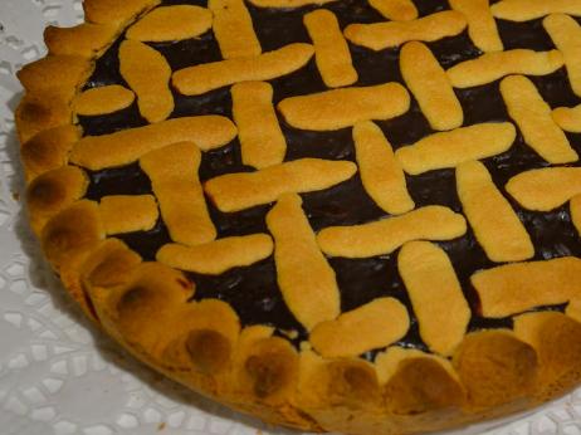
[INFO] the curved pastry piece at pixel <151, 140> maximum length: 6.3 centimeters.
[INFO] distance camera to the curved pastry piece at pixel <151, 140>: 53.4 centimeters.
